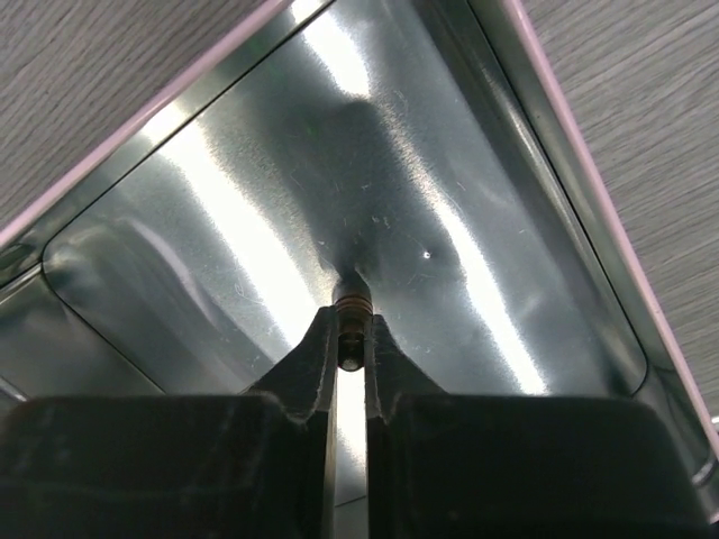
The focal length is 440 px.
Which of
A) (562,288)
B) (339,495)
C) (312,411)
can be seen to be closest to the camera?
(312,411)

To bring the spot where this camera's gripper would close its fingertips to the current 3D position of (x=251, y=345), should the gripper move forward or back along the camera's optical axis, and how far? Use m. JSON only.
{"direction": "forward", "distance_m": 0.032}

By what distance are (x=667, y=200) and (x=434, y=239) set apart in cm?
7.5

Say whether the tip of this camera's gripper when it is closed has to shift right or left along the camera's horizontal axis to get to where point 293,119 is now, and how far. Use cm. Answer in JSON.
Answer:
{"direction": "left", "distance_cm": 1.8}

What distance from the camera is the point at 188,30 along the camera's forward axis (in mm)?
129

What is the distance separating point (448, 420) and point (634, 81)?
0.432 ft

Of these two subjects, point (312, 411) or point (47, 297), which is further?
point (47, 297)

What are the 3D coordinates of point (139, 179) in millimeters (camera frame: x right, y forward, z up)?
(-76, 150, 31)

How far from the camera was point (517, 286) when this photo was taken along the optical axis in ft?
0.52

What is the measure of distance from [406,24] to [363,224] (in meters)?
0.06

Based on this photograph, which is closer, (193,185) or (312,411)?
(312,411)

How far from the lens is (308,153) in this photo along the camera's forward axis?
0.14 meters

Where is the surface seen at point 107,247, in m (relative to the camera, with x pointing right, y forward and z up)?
(-0.095, 0.164, 0.008)

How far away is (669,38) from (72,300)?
0.22 meters

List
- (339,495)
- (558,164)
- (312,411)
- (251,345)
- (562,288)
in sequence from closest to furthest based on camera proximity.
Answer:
(312,411) < (558,164) < (562,288) < (251,345) < (339,495)

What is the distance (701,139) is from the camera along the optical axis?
0.13m

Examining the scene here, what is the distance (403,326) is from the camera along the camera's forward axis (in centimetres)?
17.0

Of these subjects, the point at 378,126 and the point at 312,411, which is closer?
the point at 312,411

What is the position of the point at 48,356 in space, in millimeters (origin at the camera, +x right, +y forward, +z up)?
(-116, 161, -33)

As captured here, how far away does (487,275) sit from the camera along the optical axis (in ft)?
0.51

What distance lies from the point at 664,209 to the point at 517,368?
0.253 ft

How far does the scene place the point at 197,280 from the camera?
168mm

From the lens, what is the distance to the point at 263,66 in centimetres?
12.9

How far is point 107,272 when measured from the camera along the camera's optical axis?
0.17 meters

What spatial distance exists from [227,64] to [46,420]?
122 millimetres

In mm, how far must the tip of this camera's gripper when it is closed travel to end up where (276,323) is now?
40

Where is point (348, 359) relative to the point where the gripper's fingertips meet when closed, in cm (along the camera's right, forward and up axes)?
(-0.1, -1.6, -0.9)
